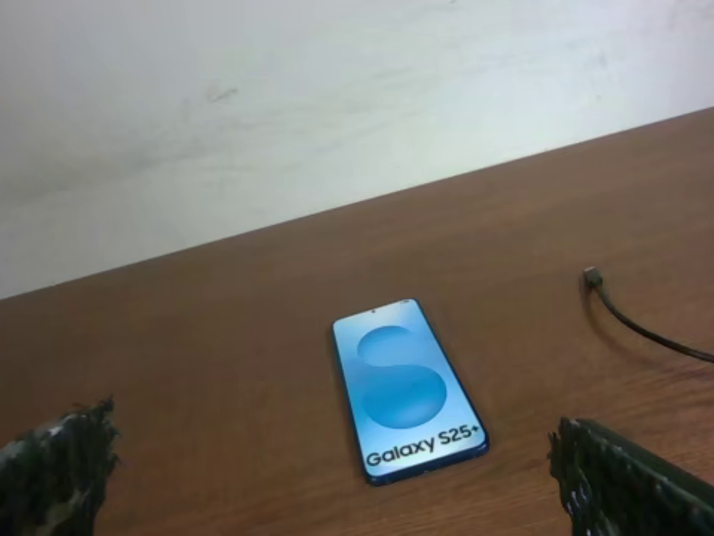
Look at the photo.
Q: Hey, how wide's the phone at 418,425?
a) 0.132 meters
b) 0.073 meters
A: b
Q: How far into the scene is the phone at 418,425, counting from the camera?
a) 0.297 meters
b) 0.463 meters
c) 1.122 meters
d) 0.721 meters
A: a
